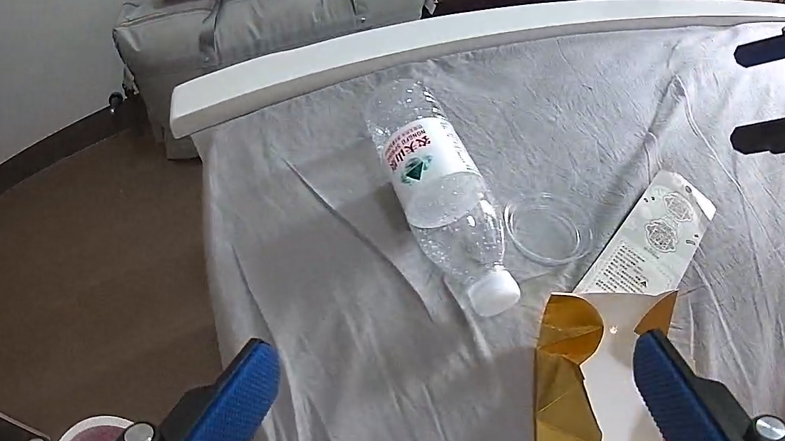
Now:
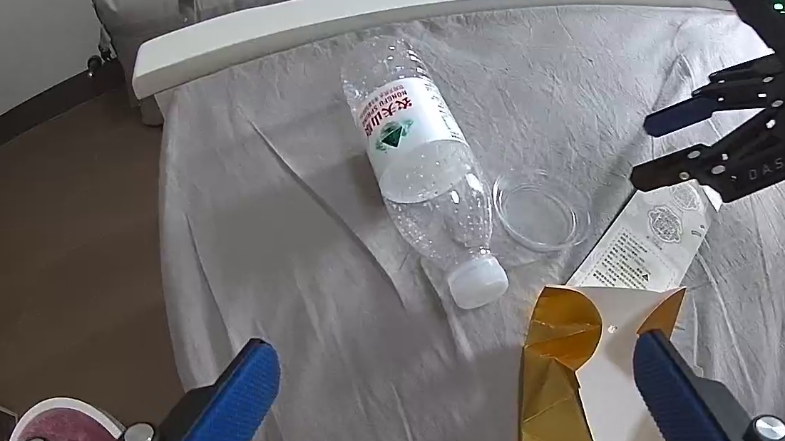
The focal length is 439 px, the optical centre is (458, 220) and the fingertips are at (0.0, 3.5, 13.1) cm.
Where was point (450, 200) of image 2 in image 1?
[467, 224]
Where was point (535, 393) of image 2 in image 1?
[548, 388]
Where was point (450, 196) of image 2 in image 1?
[467, 220]
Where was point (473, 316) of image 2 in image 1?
[491, 323]
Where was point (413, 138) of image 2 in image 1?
[433, 172]
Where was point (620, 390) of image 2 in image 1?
[621, 381]
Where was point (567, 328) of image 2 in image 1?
[573, 330]
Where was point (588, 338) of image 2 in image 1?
[591, 337]
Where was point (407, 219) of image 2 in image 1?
[430, 241]
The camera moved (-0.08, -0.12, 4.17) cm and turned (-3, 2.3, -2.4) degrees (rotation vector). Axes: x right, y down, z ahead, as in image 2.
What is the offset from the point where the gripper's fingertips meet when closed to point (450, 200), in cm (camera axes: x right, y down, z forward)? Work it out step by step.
Match in image 1: (467, 224)
Lens distortion: small
Corrected for the turn = (467, 224) rotated by (3, -2.3, 2.4) degrees = (450, 201)
Parallax in y = 201 - 200 = 1 px, too small to triangulate
Depth by eye ≈ 24.7 cm
Right of the camera = (x - centre x) · depth / focal length = (450 - 458) · 24.7 / 439 = -0.5 cm
Down from the camera = (y - centre y) · depth / focal length = (200 - 220) · 24.7 / 439 = -1.1 cm
From the fingertips = (right, down, depth) - fingertips = (-0.5, -1.1, 24.7) - (0.0, 3.5, 13.1) = (-0.5, -4.6, 11.6) cm
Between the fingers? no
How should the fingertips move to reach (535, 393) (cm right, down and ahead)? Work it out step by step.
Match in image 1: (548, 388)
Lens distortion: small
Corrected for the turn = (548, 388) rotated by (3, -2.3, 2.4) degrees = (522, 364)
Parallax in y = 364 - 393 = -29 px
Pixels from centre = 364 - 220 = 144 px
Depth = (focal length · move down - pixels from centre · move ahead) / parallax = (439 · (-0.12) - 144 · 4.17) / (-29) = (-52.68 - 600.48) / (-29) = -653.16 / (-29) = 22.5 cm
Right of the camera ≈ 4.3 cm
Down from the camera ≈ 9.5 cm
From the fingertips = (right, down, depth) - fingertips = (4.3, 9.5, 22.5) - (0.0, 3.5, 13.1) = (4.3, 6.0, 9.4) cm
Between the fingers? no
